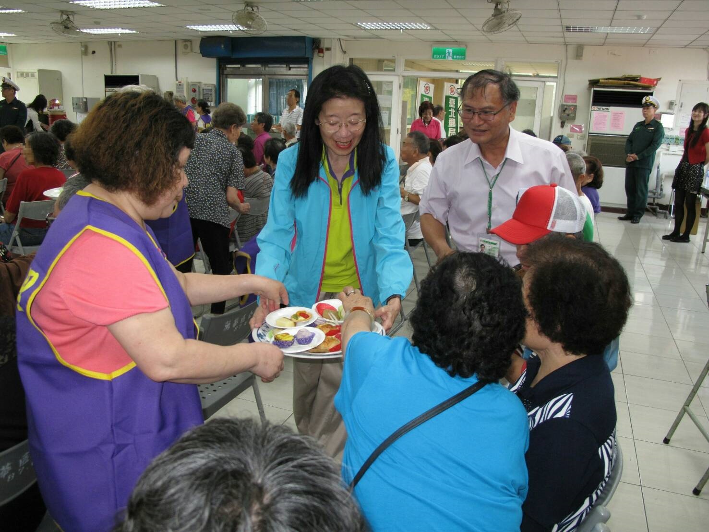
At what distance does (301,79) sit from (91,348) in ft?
39.8

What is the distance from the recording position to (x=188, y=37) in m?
12.7

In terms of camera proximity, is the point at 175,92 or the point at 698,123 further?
the point at 175,92

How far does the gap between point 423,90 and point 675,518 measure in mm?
11860

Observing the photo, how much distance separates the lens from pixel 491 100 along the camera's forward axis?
2.17 m

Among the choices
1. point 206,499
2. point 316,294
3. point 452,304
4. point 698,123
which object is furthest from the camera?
point 698,123

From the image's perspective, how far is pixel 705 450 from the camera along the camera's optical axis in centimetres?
287

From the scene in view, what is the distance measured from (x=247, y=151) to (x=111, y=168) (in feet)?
12.8

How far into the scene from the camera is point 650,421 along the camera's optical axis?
122 inches

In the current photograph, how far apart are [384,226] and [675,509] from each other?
1879mm

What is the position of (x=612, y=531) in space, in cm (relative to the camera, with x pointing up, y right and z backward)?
(-113, 110, -224)

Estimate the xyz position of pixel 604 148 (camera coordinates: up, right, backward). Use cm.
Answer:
(238, 507, -1070)

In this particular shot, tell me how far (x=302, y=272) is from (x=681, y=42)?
10.6m

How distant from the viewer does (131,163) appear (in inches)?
44.1

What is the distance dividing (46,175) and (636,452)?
4.97 meters

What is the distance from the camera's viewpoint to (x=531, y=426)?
3.99 feet

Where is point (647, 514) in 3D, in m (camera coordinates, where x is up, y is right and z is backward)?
(-1.11, 1.31, -2.36)

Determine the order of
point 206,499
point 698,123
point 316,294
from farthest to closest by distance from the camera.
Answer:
1. point 698,123
2. point 316,294
3. point 206,499

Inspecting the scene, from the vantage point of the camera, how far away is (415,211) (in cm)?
496

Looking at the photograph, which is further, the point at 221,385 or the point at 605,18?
the point at 605,18

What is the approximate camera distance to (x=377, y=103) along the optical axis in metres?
1.93

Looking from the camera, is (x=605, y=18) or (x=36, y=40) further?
(x=36, y=40)

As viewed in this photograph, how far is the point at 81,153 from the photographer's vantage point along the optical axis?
1121 millimetres
